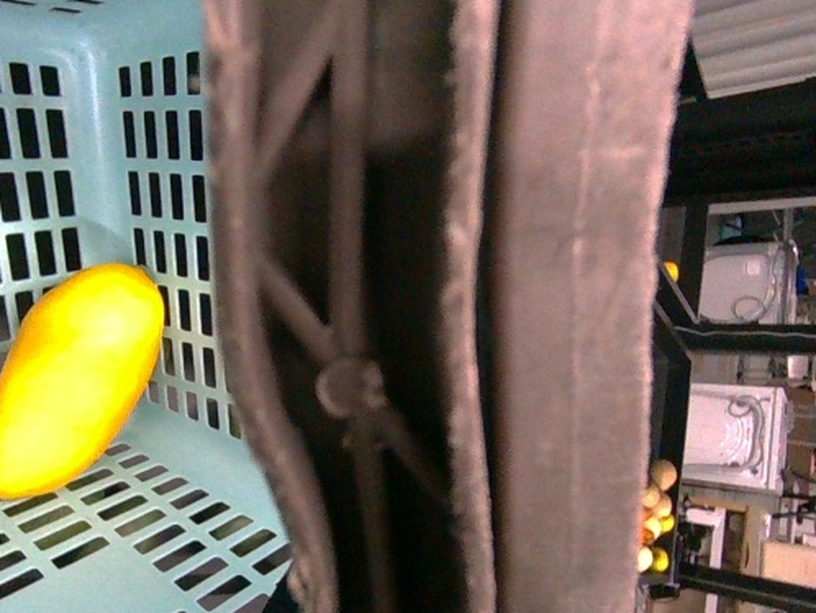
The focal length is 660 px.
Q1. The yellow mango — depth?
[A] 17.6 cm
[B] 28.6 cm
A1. B

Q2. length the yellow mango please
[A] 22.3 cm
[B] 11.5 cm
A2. B

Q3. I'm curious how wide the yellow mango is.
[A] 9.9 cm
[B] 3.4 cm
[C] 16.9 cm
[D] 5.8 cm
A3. D

